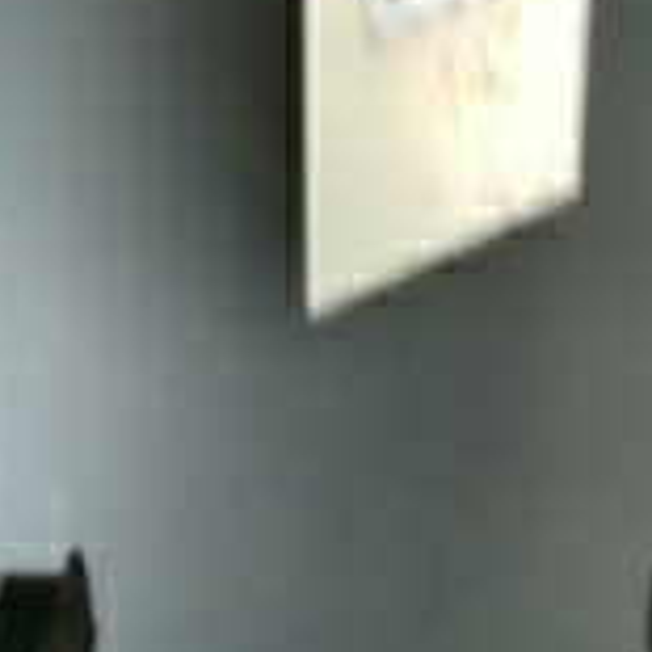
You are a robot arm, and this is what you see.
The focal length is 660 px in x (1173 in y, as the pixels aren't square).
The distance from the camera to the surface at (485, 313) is 123 millimeters.
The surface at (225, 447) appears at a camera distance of 128 millimeters.
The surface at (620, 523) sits 129 millimeters from the camera.
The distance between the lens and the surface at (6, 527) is 131 millimeters.
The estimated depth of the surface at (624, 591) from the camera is 131 millimeters.
